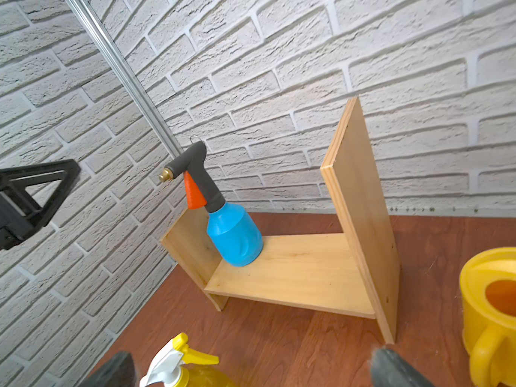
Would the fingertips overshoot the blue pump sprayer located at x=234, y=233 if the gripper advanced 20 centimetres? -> No.
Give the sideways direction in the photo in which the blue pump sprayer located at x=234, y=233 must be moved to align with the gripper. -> Right.
